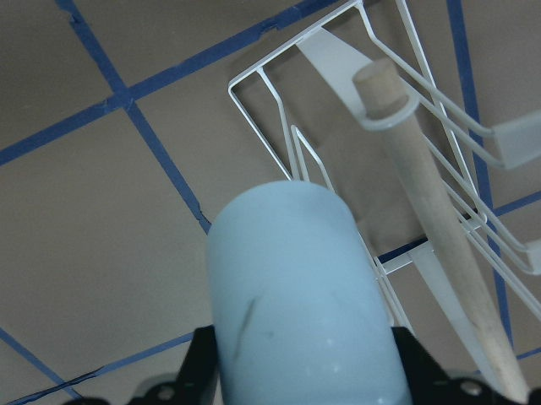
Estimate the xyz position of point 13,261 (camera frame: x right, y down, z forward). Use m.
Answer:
(-0.229, 0.053, 0.346)

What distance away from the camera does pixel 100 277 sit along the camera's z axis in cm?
36.3

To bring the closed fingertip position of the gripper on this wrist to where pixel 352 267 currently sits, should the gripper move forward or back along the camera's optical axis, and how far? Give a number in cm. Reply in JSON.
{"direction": "back", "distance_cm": 2.1}

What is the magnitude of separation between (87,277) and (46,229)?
5.9 centimetres

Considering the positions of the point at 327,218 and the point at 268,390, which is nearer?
the point at 268,390

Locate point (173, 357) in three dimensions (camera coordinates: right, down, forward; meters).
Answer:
(-0.107, 0.169, 0.428)

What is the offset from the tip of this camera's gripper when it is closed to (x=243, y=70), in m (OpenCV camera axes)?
(-0.032, -0.153, 0.123)

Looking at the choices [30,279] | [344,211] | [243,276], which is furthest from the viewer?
[30,279]

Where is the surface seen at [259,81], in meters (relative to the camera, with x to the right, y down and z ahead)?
(-0.010, -0.088, 0.286)

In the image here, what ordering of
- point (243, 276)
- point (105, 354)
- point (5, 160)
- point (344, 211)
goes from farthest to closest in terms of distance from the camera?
point (105, 354)
point (5, 160)
point (344, 211)
point (243, 276)

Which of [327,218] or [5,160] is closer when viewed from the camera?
[327,218]

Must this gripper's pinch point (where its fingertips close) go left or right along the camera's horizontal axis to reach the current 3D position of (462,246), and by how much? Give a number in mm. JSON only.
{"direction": "right", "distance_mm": 63}

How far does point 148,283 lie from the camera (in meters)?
0.373

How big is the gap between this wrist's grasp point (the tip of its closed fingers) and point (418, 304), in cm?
30.1

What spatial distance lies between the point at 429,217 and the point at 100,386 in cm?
43.7

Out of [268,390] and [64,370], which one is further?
[64,370]

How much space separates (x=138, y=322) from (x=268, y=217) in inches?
12.10

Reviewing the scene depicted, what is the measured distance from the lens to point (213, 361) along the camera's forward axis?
133 mm

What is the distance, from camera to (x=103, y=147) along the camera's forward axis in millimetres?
302

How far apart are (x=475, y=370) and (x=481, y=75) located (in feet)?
1.227

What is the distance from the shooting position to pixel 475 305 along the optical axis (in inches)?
6.81

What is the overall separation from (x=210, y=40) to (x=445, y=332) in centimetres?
39.5

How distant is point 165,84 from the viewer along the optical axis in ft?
0.929

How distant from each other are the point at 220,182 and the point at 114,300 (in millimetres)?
164

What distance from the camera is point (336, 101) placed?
0.300 meters

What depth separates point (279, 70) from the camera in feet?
0.931

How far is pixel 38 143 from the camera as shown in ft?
0.968
